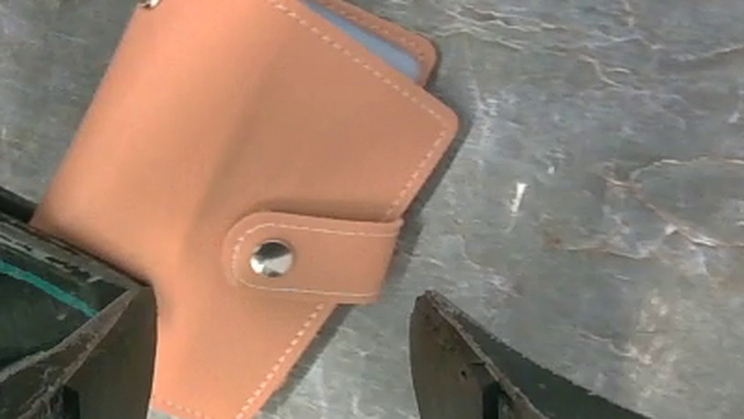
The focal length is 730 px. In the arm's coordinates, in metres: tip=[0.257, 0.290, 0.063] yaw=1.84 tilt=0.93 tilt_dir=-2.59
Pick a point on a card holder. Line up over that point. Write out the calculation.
Card holder: at (259, 140)
Going straight down, the gripper lands at: (324, 293)
Gap right in the picture ~ -0.009 m
Gap up in the picture ~ 0.037 m
Picture right, in the arm's axes = (cos(yaw), sin(yaw)) = (cos(1.84), sin(1.84)) = (-0.266, 0.964)
Picture up, in the arm's axes = (-sin(yaw), cos(yaw)) = (-0.964, -0.266)
Move = gap right * picture right + gap up * picture up = -0.009 * (-0.266, 0.964) + 0.037 * (-0.964, -0.266) = (-0.033, -0.019) m
Target = tip + move = (0.257, 0.290) + (-0.033, -0.019) = (0.224, 0.271) m
Length of the move = sqrt((-0.033)**2 + (-0.019)**2) = 0.038 m
Lined up already (within 0.02 m)? 0.038 >= 0.02, so no
